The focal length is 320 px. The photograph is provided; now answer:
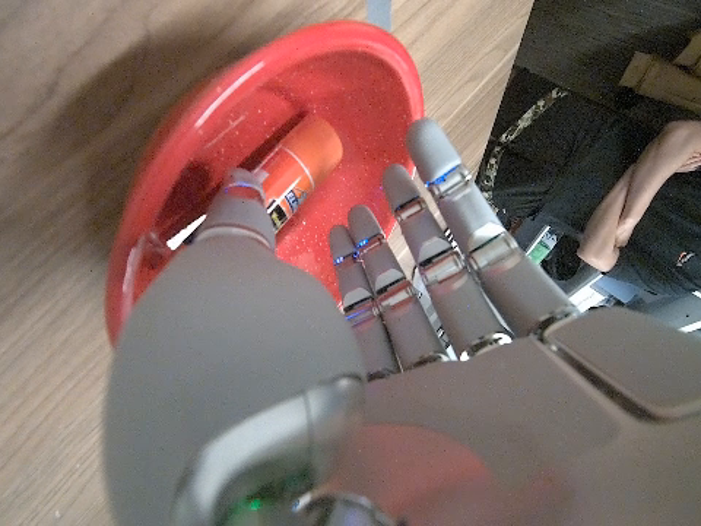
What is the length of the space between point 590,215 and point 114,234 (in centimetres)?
144.3

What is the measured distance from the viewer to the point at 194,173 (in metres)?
0.145

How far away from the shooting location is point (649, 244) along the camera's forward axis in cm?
113.7

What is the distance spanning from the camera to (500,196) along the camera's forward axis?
128.7cm

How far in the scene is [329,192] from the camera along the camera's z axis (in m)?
0.207

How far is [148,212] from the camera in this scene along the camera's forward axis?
0.082m

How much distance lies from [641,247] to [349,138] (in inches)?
55.46

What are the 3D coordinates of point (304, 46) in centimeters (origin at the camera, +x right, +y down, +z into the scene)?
(-1.3, -5.5, 9.2)

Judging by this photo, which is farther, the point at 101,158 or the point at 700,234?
the point at 700,234

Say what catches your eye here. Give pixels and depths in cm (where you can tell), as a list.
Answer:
- glue stick (303,164): 16.4 cm
- red bowl (171,192)

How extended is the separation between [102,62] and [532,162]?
1.360 m

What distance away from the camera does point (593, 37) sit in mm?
1226

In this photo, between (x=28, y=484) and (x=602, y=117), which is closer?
(x=28, y=484)

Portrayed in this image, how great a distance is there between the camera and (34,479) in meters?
0.167

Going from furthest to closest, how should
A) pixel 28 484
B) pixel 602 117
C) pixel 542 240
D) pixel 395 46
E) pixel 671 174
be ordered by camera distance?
pixel 542 240, pixel 602 117, pixel 671 174, pixel 28 484, pixel 395 46

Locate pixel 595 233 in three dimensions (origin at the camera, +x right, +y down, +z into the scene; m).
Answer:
(0.880, -0.096, 1.183)

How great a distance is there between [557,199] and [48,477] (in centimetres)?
142.3

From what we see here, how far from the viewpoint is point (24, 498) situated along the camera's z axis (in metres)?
0.169
